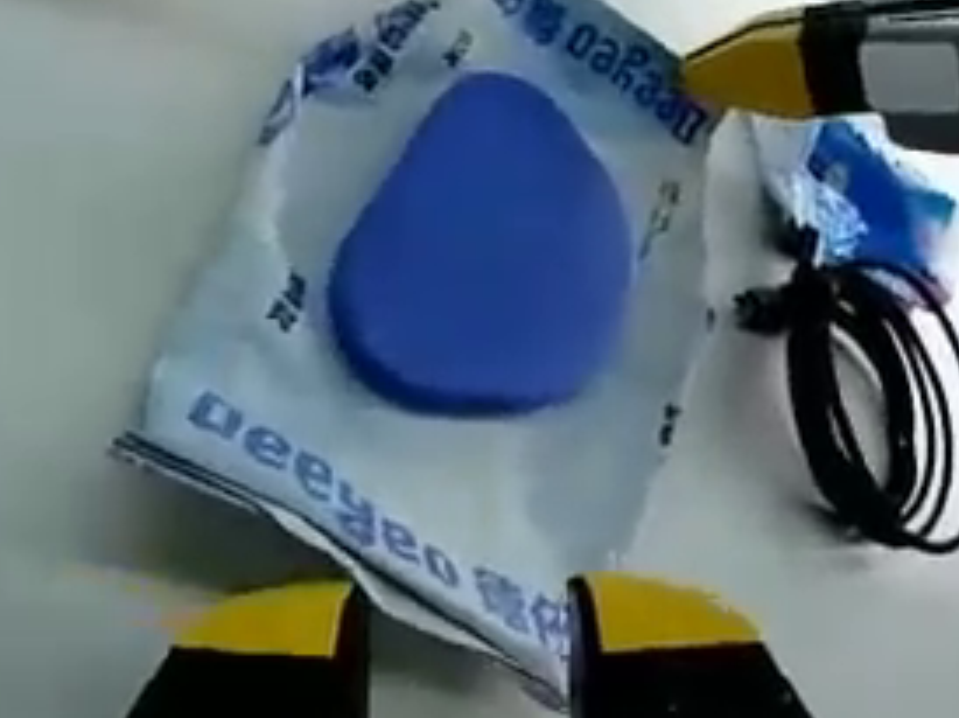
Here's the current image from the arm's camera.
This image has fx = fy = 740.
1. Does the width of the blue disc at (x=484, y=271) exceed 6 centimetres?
yes
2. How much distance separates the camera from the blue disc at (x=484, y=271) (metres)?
0.179
